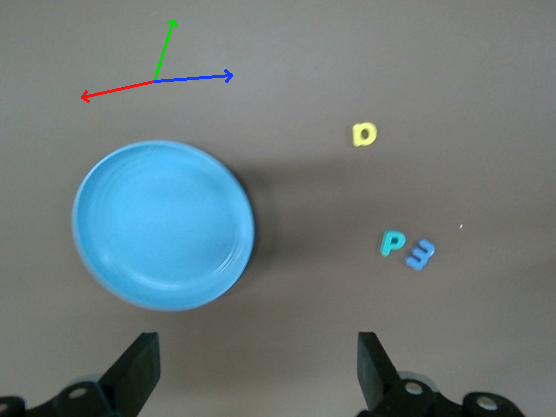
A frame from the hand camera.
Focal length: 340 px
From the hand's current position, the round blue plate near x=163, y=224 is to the left.
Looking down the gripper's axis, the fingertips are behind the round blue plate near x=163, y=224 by 22.8 cm.
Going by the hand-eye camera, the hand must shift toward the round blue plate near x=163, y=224 up.
